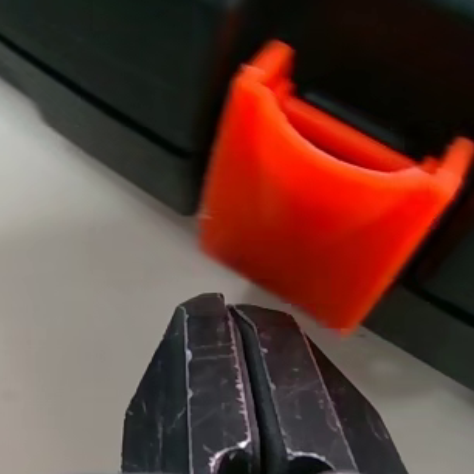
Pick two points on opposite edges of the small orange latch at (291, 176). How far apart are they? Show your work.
Real size ~ 2.8 cm
Edge pixels: (216, 137), (420, 244)
Size in the image = sqrt((420 - 216)**2 + (244 - 137)**2) = 230 px
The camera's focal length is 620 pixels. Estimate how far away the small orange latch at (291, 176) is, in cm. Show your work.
Distance from the camera = focal length * real size / size in the image = 620 * 2.8 / 230 = 7.5 cm
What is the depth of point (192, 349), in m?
0.075
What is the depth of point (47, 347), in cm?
10.8
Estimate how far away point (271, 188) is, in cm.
7.3
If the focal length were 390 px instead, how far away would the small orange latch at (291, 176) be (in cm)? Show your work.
Distance from the camera = focal length * real size / size in the image = 390 * 2.8 / 230 = 4.7 cm
